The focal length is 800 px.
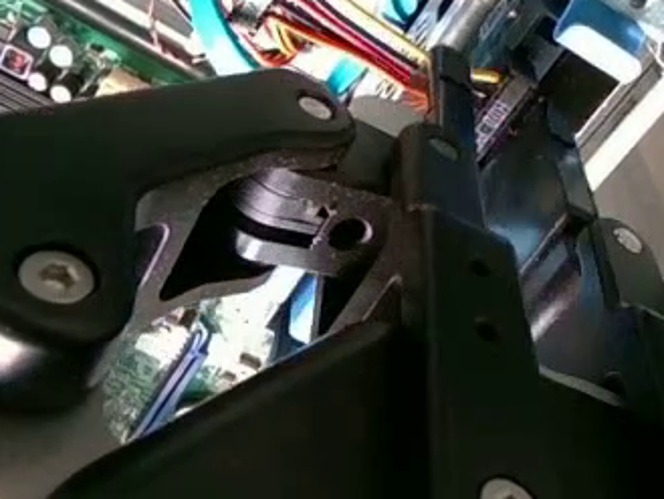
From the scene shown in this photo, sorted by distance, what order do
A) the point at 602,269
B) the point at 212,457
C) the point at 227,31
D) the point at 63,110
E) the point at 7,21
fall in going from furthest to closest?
the point at 7,21, the point at 227,31, the point at 602,269, the point at 63,110, the point at 212,457

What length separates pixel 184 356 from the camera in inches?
15.24

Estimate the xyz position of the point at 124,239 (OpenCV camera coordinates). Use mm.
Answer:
(-20, -1, 80)

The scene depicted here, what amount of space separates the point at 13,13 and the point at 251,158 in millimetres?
236

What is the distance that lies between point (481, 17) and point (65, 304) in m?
0.107

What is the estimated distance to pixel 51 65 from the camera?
306mm

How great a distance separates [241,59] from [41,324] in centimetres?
8.1

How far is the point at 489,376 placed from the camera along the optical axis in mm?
79

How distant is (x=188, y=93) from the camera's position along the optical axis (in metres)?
0.102

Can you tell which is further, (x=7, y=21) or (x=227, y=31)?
(x=7, y=21)

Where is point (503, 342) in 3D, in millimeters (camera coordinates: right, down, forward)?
(18, 10, 84)

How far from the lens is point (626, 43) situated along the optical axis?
133 mm

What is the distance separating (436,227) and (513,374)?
2.3 centimetres

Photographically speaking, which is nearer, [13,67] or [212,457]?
[212,457]

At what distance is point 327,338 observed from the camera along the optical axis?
86mm

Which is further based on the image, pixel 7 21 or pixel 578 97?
pixel 7 21

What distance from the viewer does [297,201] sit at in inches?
4.38

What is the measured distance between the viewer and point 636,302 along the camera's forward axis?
10.9cm

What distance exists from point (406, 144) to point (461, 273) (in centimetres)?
3.2

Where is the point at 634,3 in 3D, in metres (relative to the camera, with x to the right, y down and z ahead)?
(0.054, -0.044, 0.134)

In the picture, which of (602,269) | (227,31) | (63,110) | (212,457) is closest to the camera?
(212,457)

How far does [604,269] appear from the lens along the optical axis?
0.114 m
